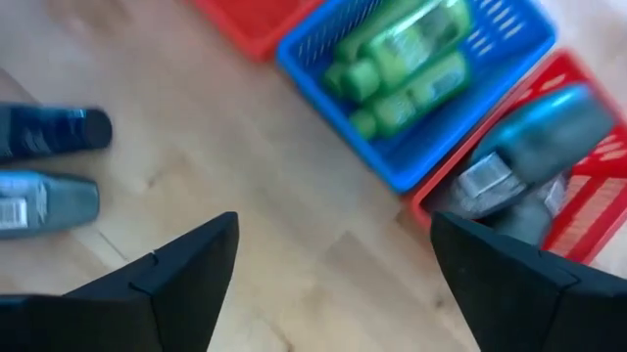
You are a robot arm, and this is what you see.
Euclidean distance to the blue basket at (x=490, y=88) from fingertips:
16.7 centimetres
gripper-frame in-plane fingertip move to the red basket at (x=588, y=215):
right by 18.5 centimetres, then down by 5.0 centimetres
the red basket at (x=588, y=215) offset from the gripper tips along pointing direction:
10.4 centimetres
